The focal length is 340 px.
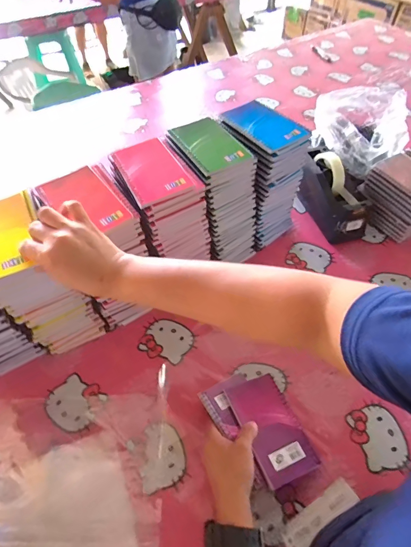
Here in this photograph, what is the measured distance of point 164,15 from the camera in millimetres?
1516

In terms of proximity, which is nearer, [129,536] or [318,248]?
[129,536]

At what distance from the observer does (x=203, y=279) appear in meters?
0.34

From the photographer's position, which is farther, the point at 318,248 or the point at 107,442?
the point at 318,248

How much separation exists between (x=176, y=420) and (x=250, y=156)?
0.40 metres

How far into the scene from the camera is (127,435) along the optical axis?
48.9 centimetres

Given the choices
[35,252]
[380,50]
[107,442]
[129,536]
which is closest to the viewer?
[35,252]

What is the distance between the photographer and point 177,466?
0.47 metres

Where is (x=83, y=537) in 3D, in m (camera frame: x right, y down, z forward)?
(-0.145, 0.311, 0.423)

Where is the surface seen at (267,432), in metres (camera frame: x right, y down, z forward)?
(0.084, 0.213, 0.480)

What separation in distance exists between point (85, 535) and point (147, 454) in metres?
0.11

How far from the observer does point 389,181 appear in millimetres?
649

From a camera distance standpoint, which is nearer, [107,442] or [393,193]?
[107,442]

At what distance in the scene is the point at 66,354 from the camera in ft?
1.84

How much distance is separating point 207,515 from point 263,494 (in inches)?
2.96

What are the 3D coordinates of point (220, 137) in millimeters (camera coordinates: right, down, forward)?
(23, -212, 522)

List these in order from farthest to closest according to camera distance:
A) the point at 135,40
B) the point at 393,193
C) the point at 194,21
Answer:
the point at 194,21 > the point at 135,40 > the point at 393,193

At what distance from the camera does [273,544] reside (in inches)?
16.83

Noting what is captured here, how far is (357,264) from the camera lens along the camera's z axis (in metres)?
0.66

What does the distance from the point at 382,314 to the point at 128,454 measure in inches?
15.06

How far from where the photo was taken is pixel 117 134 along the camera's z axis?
0.96 metres

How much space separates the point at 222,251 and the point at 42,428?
1.262 feet

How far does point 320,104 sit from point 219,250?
16.85 inches
